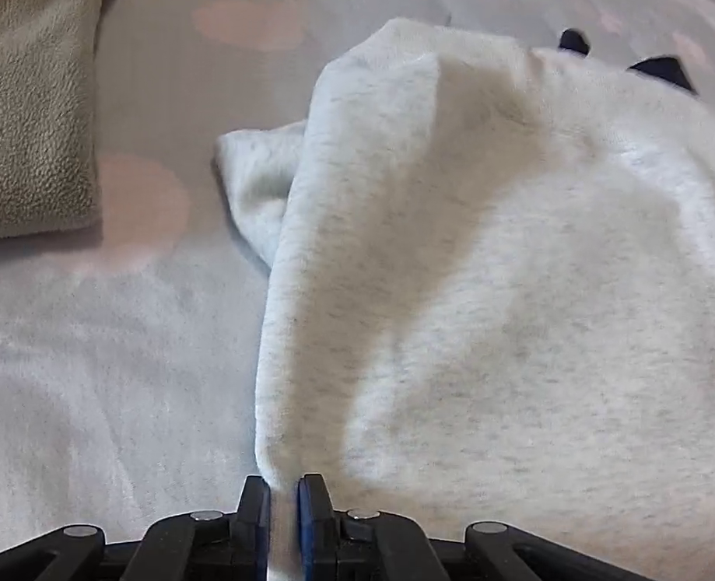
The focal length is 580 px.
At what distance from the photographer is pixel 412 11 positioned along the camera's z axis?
415mm

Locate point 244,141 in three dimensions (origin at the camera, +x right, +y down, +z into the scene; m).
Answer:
(-0.047, -0.065, 0.242)

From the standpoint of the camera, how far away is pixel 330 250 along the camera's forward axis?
18.6 cm

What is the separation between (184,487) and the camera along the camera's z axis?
177mm

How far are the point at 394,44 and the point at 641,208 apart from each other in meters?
0.147

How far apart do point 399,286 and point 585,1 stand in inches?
22.61

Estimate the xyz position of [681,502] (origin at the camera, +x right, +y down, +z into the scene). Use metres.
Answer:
(0.114, 0.069, 0.169)

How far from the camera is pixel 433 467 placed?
0.166 metres

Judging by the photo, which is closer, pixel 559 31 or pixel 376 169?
pixel 376 169

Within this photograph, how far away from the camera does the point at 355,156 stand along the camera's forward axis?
20.7cm

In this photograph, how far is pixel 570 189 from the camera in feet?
0.841

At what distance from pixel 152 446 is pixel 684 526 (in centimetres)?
18.6

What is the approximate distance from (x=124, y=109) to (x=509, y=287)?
8.14 inches

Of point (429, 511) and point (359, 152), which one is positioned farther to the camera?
point (359, 152)

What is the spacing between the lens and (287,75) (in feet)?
1.049

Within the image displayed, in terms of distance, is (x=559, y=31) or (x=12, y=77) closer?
(x=12, y=77)

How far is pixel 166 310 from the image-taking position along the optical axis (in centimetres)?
21.4

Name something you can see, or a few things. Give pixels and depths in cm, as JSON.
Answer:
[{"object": "pale grey fleecy sweatshirt", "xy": [559, 269], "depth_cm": 22.2}]
